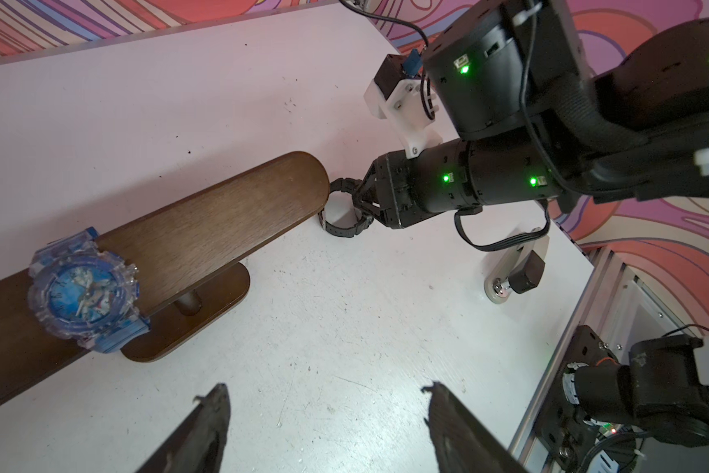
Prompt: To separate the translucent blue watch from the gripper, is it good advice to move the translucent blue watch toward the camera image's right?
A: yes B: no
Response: B

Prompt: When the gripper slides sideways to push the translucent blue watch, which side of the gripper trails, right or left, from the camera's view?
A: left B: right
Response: B

